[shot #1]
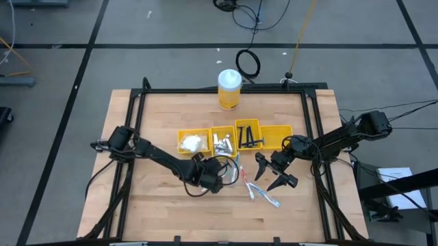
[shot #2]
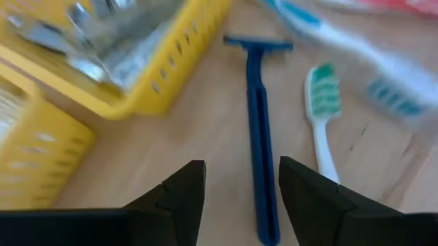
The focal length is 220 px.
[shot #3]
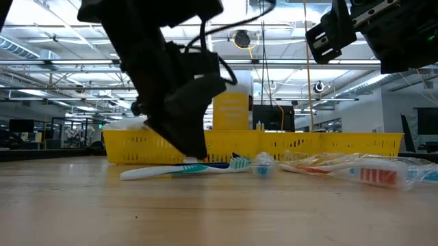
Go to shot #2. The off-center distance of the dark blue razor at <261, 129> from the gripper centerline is 1.3 cm right.
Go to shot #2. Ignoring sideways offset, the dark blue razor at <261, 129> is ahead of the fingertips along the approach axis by 2.4 cm.
